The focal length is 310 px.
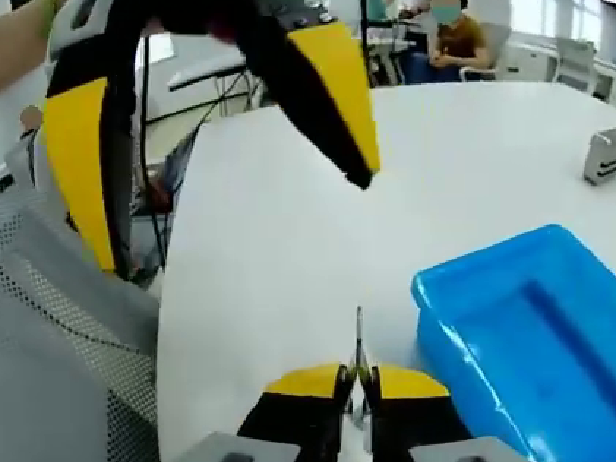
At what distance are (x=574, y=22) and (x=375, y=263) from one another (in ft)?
21.108

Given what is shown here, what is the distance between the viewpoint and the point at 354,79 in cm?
7.4

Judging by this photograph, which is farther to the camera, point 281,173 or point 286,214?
point 281,173

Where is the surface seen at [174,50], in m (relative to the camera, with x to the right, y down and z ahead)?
(-1.817, -2.263, 3.238)

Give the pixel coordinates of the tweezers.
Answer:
[359, 345]

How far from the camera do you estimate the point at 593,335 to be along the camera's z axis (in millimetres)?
125

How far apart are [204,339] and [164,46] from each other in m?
4.247

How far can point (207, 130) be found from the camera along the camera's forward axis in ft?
1.895

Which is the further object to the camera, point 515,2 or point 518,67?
point 515,2

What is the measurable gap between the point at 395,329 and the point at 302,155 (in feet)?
0.931

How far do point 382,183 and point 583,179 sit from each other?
0.904ft

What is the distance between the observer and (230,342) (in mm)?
198

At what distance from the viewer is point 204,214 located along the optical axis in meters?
0.330

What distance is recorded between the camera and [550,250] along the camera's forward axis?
6.23 inches

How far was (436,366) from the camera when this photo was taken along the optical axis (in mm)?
153

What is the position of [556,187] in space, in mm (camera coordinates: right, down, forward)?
(288, -48, 273)

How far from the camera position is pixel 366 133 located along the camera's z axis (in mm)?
74
